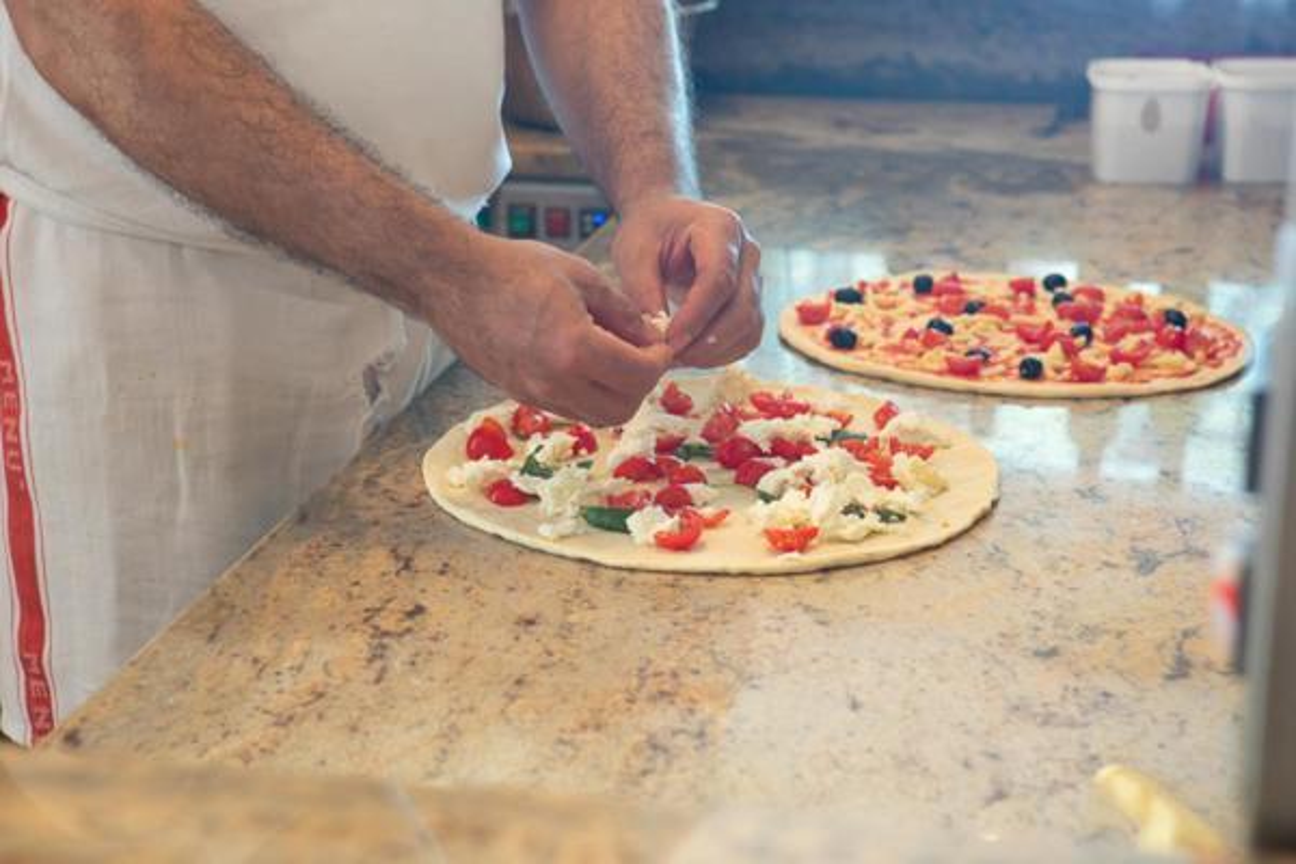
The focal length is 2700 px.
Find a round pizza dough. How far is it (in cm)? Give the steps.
Position in the image: (735, 530)
Edge pixels: (450, 513), (994, 500)
Span in the image = sqrt((994 - 450)^2 + (513 - 500)^2) = 544 px
True span: about 31.2 cm
Distance = focal length * true span / span in the image = 2700 * 31.2 / 544 = 154.9 cm
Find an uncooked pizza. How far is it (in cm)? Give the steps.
Position in the image: (718, 478)
Edge pixels: (424, 478), (994, 482)
Span in the image = sqrt((994 - 424)^2 + (482 - 478)^2) = 570 px
True span: about 33.7 cm
Distance = focal length * true span / span in the image = 2700 * 33.7 / 570 = 159.6 cm
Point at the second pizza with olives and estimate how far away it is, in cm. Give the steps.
Position in the image: (1014, 338)
Edge pixels: (780, 320), (1247, 351)
Span in the image = sqrt((1247 - 780)^2 + (351 - 320)^2) = 468 px
True span: about 32.1 cm
Distance = focal length * true span / span in the image = 2700 * 32.1 / 468 = 185.2 cm
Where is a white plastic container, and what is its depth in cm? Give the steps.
Position in the image: (1148, 119)
Edge pixels: (1135, 182), (1161, 61)
Span in the image = sqrt((1161 - 1135)^2 + (182 - 61)^2) = 124 px
True span: about 10.7 cm
Distance = focal length * true span / span in the image = 2700 * 10.7 / 124 = 233.0 cm
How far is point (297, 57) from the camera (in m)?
1.639
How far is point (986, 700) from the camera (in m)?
1.357
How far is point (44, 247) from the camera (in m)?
1.645
